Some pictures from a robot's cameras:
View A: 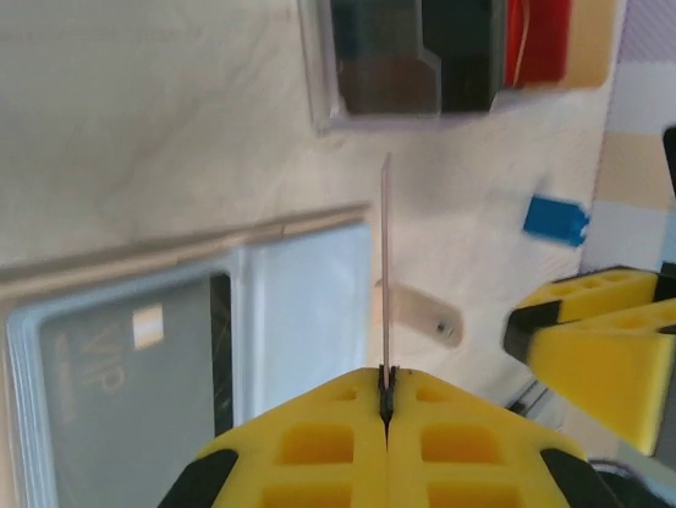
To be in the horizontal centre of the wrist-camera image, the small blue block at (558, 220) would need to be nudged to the left.
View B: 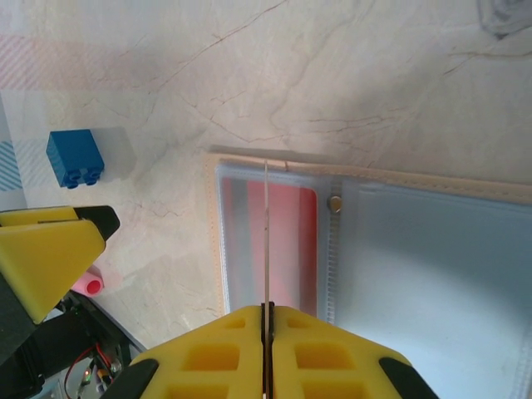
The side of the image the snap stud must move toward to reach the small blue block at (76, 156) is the left.
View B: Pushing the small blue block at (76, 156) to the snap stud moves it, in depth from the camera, closer
